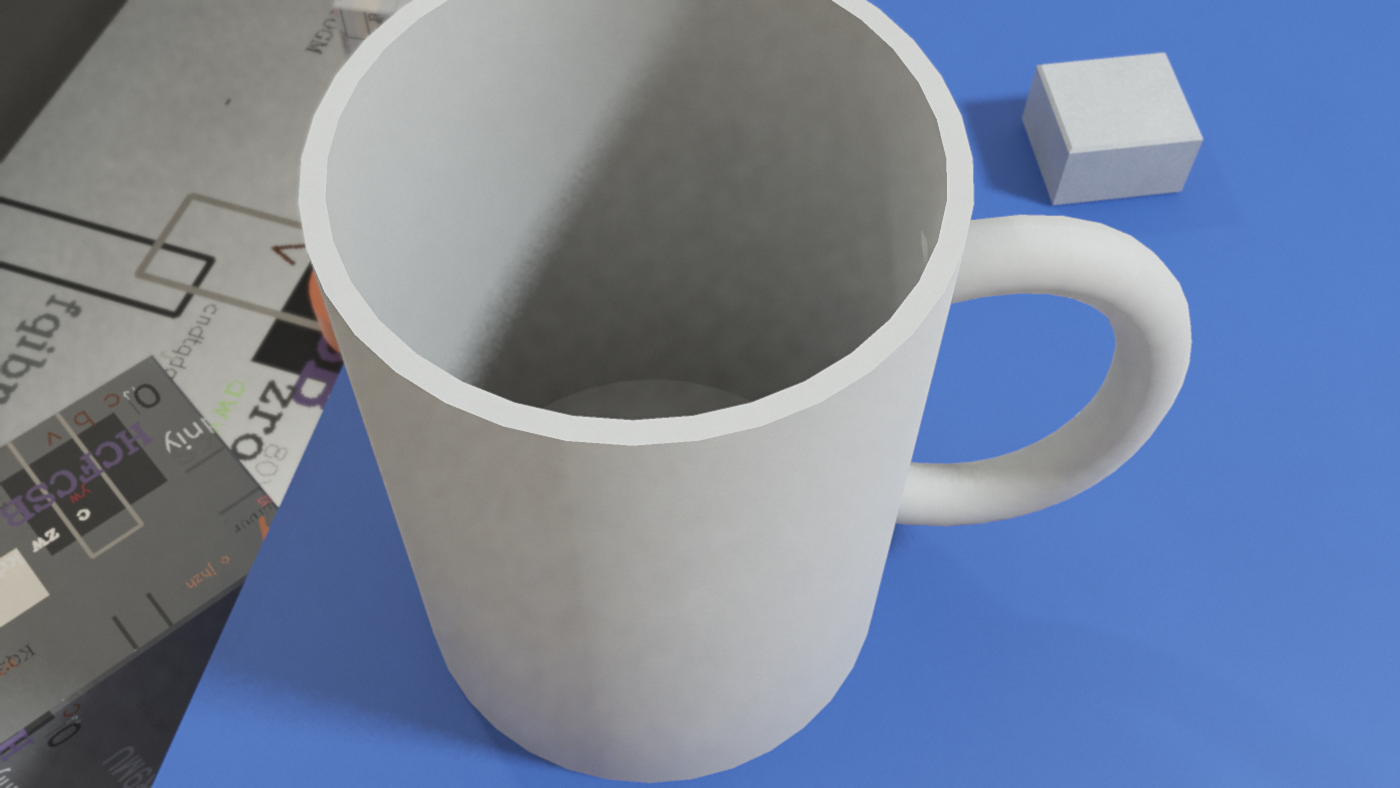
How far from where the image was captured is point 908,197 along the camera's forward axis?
193 millimetres

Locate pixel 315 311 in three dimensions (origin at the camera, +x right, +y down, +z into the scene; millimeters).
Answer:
(-146, -31, 572)

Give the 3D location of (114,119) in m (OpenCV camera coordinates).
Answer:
(-0.252, -0.118, 0.647)

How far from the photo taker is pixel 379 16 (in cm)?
59.0

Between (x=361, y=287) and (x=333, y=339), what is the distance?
39.8 centimetres

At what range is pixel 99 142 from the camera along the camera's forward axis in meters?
0.640

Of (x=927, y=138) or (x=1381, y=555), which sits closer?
(x=927, y=138)

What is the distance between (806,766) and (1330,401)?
12.2 cm

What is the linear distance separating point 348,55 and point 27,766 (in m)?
0.387

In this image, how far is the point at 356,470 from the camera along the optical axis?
26.8 cm

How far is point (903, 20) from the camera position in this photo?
33.2 centimetres

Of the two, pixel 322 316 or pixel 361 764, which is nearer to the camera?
pixel 361 764

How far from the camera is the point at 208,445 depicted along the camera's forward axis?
31.2cm

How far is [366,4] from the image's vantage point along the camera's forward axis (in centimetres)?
59.1

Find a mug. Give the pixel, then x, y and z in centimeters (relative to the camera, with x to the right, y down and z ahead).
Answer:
(670,290), at (-0.5, -1.7, 25.2)

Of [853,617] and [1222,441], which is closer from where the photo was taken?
[853,617]

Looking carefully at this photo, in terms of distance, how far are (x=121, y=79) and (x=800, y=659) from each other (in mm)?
549

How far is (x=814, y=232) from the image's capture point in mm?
223
